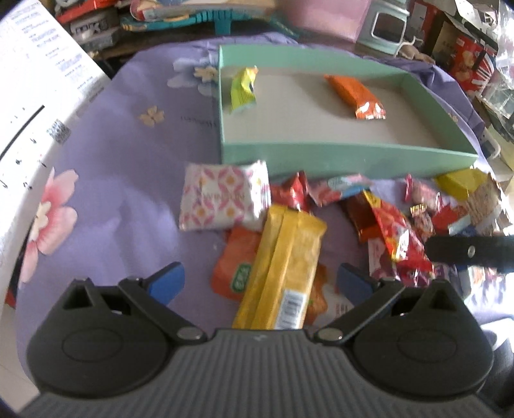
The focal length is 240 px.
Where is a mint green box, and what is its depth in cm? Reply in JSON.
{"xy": [337, 158], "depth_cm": 22.1}
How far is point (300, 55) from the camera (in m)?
0.339
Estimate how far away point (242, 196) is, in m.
0.200
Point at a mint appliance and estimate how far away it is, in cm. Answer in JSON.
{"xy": [385, 25], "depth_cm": 48.0}
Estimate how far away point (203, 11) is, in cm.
40.2
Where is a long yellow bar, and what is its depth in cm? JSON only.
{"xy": [283, 270], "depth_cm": 16.7}
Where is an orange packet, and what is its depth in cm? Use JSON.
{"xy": [355, 91], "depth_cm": 32.8}
